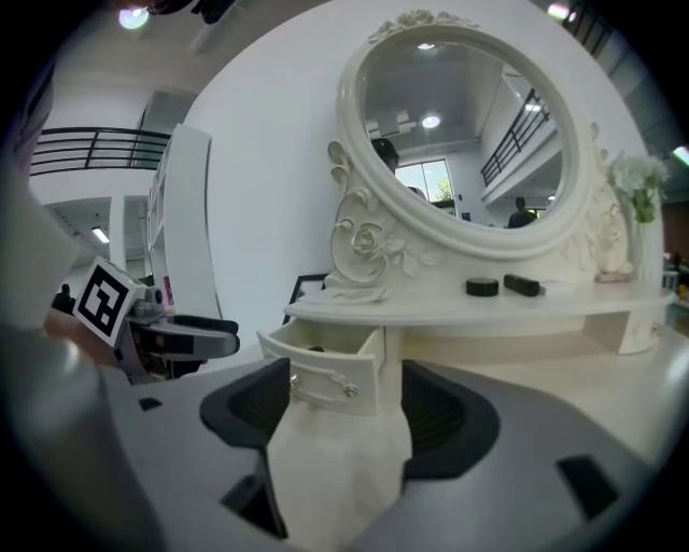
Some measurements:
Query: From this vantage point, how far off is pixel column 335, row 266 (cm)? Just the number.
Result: 33.7
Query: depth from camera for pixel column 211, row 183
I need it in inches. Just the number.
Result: 27.3
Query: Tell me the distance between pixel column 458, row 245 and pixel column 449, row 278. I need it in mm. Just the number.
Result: 58
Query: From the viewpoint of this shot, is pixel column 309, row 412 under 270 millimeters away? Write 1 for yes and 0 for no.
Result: 1
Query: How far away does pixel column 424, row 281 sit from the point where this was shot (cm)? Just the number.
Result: 26.8
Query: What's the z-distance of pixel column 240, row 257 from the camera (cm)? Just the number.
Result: 60.9
